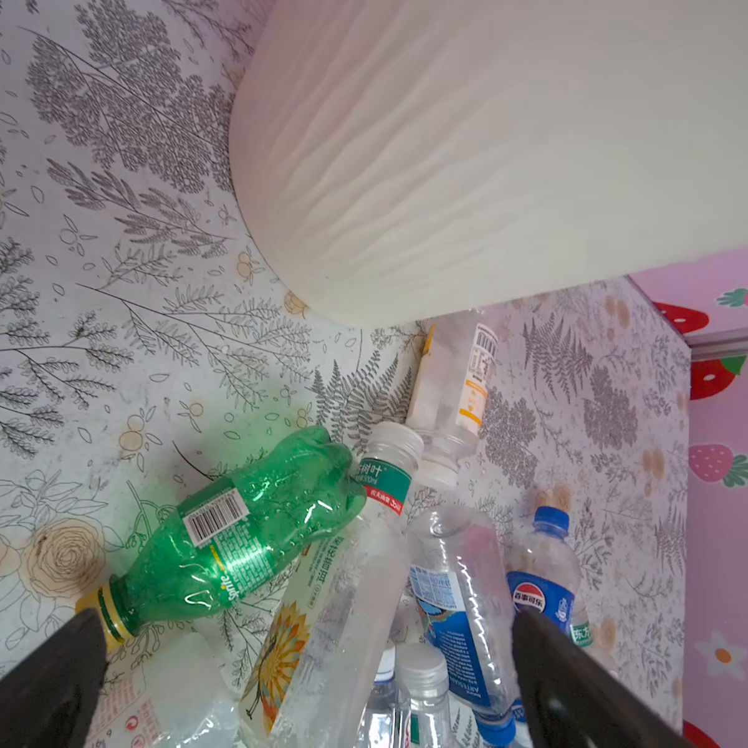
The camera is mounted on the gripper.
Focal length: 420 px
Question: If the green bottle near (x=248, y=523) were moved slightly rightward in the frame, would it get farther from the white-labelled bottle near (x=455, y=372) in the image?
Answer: no

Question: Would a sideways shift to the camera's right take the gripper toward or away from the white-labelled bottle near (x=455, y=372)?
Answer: toward

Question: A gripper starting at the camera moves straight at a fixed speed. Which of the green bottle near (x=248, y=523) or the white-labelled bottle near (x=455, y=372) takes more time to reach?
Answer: the white-labelled bottle

